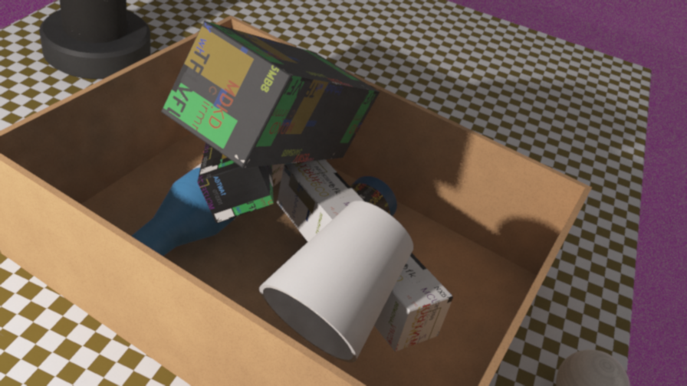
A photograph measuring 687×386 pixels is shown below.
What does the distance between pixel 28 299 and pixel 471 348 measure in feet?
1.22

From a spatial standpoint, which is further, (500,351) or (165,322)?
(165,322)

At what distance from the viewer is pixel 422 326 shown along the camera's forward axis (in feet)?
1.58

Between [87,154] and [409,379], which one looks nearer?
[409,379]

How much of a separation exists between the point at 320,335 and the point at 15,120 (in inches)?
17.10

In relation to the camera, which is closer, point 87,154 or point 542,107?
point 87,154

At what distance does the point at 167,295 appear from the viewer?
1.506 ft

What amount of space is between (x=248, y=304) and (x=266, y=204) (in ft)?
0.38

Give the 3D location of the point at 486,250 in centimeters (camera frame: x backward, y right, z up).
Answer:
(-67.4, 14.4, -5.8)

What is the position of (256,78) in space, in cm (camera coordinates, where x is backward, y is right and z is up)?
(-44.5, -5.8, 7.6)

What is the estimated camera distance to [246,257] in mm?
613

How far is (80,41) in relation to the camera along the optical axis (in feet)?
2.54

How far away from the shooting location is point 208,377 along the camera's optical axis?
0.49 metres

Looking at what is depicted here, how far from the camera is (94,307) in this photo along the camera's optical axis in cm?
53.1

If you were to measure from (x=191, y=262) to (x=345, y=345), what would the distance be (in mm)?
194

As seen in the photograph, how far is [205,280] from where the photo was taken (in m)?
0.59

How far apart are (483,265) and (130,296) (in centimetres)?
33.8

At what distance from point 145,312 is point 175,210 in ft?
0.36

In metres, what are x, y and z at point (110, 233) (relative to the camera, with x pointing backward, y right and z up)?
(-0.457, -0.159, -0.027)

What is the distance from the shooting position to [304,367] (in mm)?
414

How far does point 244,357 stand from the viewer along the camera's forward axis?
1.466 feet

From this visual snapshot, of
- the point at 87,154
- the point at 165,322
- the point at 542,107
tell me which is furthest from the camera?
the point at 542,107

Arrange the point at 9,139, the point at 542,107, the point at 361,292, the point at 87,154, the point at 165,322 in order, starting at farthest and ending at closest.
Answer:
the point at 542,107 > the point at 87,154 > the point at 9,139 > the point at 165,322 > the point at 361,292
